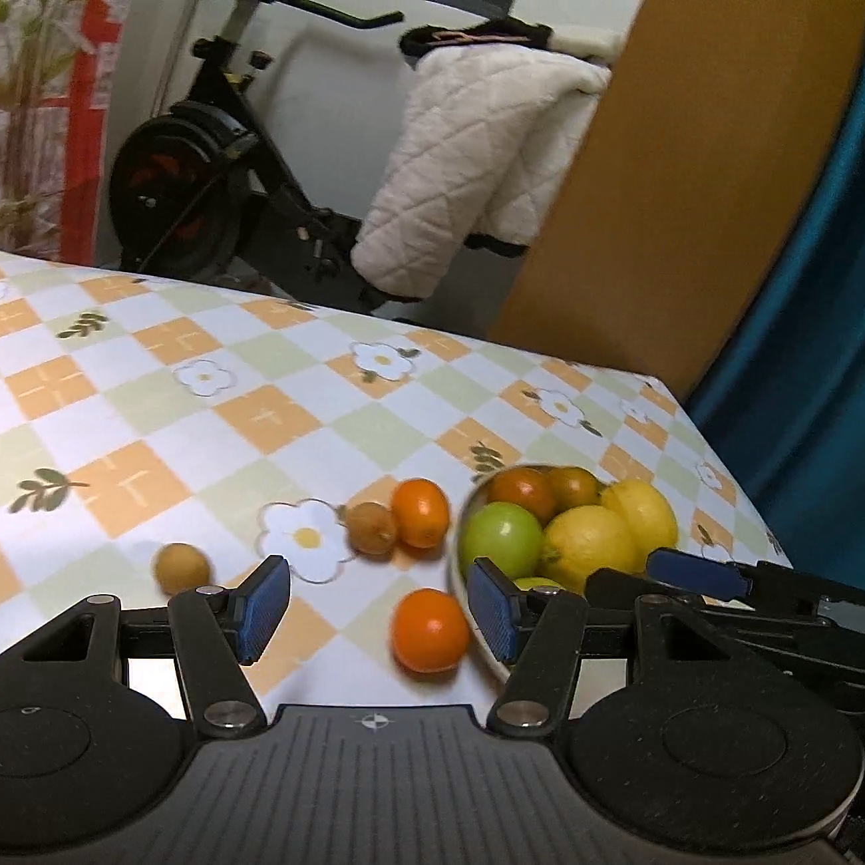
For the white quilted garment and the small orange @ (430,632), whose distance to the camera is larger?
It's the white quilted garment.
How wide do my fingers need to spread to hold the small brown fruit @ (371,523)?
It measures about 0.026 m.
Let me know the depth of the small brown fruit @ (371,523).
Roughly 0.263 m.
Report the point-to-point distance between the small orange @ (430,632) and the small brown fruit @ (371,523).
Around 0.069 m.
